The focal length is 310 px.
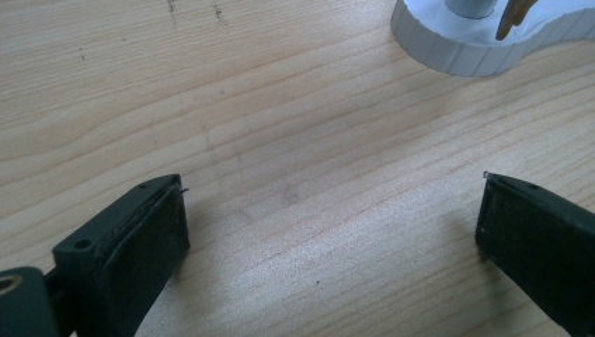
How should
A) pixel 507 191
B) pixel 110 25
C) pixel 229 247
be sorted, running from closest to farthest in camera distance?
pixel 507 191 < pixel 229 247 < pixel 110 25

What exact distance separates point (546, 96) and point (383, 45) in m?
0.068

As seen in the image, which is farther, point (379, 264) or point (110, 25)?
point (110, 25)

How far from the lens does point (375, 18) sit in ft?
0.468

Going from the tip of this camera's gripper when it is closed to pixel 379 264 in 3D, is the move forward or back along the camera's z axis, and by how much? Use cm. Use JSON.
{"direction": "back", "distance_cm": 2.0}

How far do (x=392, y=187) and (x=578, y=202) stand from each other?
0.062m

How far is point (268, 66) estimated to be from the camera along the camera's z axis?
0.426 ft

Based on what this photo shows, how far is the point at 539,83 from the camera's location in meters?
0.124

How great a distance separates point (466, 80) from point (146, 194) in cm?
12.6

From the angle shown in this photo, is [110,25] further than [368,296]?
Yes

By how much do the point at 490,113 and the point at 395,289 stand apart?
0.258 feet

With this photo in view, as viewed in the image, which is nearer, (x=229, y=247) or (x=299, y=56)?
(x=229, y=247)

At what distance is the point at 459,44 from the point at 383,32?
35mm

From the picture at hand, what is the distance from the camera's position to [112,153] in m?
0.112

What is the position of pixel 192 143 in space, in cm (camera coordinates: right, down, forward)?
(-3.9, -0.9, 11.3)

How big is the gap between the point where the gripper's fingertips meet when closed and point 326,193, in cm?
1.0

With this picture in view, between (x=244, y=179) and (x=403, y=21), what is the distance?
94 mm

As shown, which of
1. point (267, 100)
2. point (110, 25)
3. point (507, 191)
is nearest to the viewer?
point (507, 191)

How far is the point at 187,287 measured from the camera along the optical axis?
91 millimetres

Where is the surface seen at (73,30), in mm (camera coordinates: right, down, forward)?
(-105, -65, 141)

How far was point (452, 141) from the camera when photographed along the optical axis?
112 mm

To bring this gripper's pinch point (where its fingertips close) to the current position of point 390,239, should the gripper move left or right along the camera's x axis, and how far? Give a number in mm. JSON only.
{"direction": "right", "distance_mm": 20}

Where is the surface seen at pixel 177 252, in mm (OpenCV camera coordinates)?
(-33, 22, 82)

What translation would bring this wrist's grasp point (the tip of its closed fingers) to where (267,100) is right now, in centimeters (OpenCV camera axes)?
(-2.2, -3.5, 0.8)

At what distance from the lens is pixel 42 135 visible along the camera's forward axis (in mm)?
115

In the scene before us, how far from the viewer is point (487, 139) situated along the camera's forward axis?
11.2 centimetres

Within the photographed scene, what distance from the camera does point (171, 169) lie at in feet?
0.356
